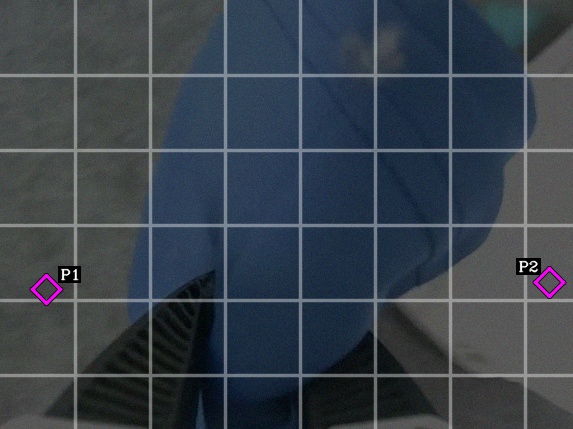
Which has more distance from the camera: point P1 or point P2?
point P1
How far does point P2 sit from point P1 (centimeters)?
~25.7 cm
